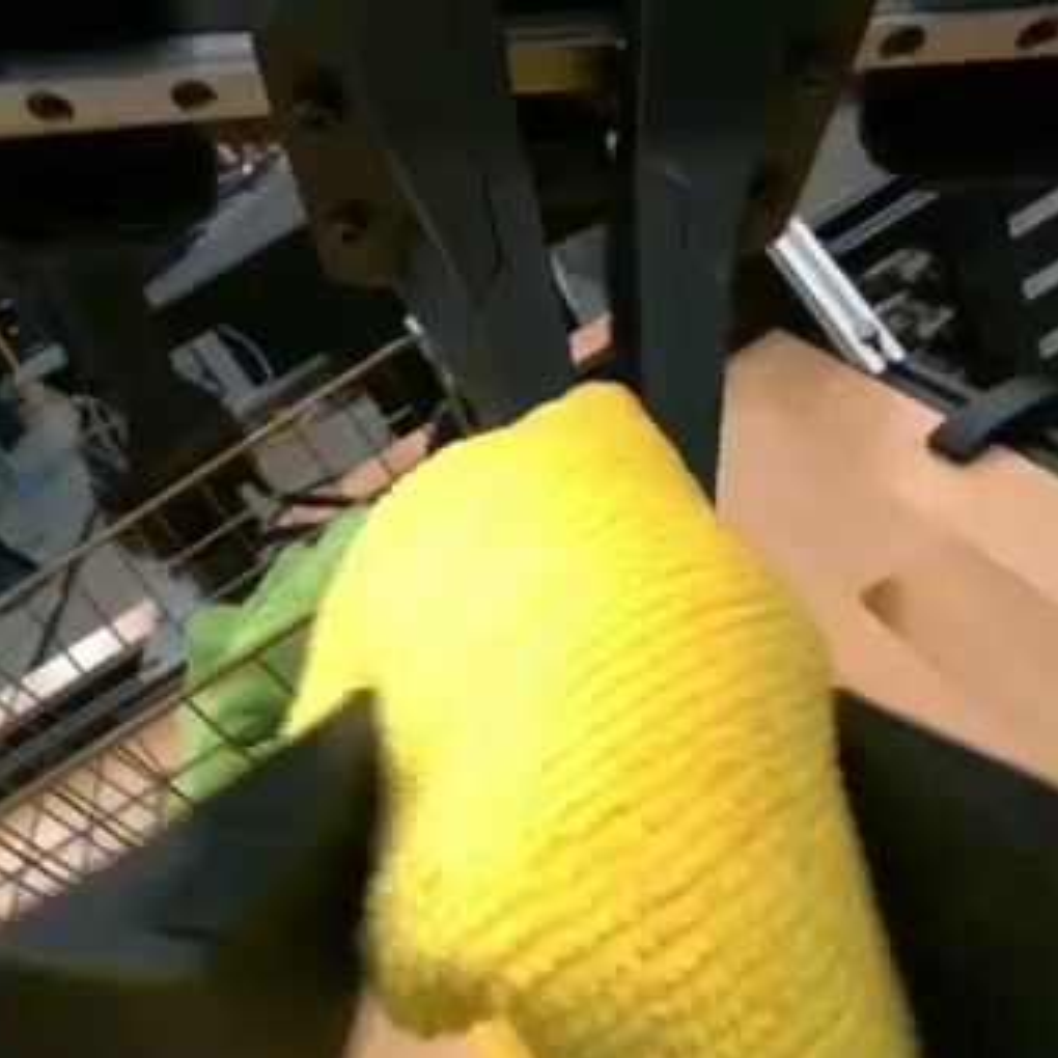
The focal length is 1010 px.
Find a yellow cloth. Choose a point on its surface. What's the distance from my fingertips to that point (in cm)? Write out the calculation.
Where the fingertips would meet: at (618, 747), depth ≈ 11.0 cm
Yellow cloth: at (623, 919), depth ≈ 7.2 cm
Forward = object depth - fingertip depth = 7.2 - 11.0 = -3.8 cm
Right of the fingertips ≈ -0.3 cm
Down from the fingertips ≈ 0.6 cm
Distance = √(forward² + right² + down²) = √((-3.8)² + (-0.3)² + 0.6²) = 3.9 cm
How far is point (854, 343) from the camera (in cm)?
53.6
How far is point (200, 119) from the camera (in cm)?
13.8
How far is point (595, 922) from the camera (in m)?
0.07
